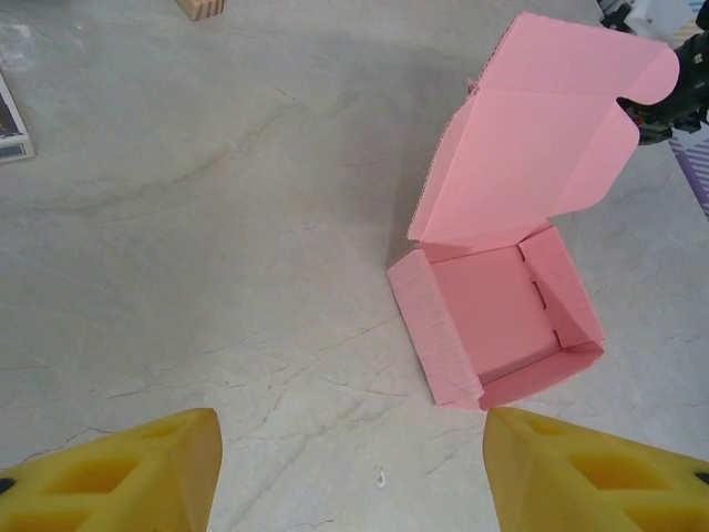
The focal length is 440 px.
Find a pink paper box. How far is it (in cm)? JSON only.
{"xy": [499, 313], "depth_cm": 35.2}
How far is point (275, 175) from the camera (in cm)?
30.6
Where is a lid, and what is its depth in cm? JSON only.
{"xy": [540, 141], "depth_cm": 28.5}
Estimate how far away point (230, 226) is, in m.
0.28
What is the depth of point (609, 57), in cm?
25.4
